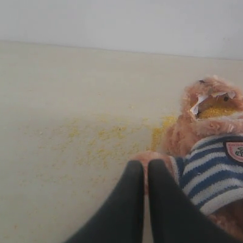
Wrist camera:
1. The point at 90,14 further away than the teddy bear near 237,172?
yes
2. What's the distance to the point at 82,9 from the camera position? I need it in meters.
Around 0.637 m.
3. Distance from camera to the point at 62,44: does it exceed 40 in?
no
